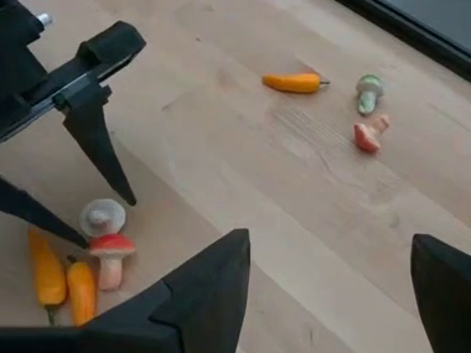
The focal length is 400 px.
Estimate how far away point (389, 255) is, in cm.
30.3
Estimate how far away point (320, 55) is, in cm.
41.9
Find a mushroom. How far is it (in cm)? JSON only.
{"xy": [112, 245], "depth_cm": 25.7}
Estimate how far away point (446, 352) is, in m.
0.086
